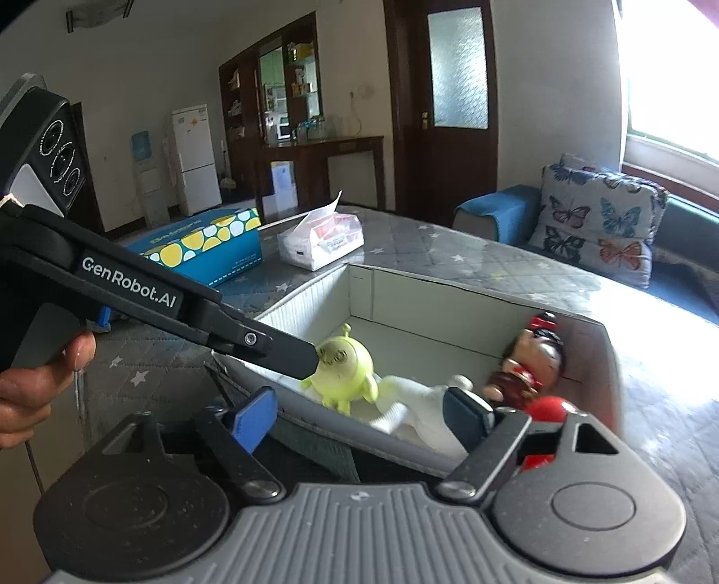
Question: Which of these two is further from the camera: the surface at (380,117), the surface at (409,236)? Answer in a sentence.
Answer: Of the two, the surface at (380,117) and the surface at (409,236), the farther is the surface at (380,117).

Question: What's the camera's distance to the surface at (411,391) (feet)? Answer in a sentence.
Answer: In this image, the depth of the surface at (411,391) is roughly 0.8 feet.

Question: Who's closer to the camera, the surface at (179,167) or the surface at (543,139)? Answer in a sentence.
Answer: Of the surface at (179,167) and the surface at (543,139), nearest the camera position is the surface at (543,139).

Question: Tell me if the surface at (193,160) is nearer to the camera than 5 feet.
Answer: No

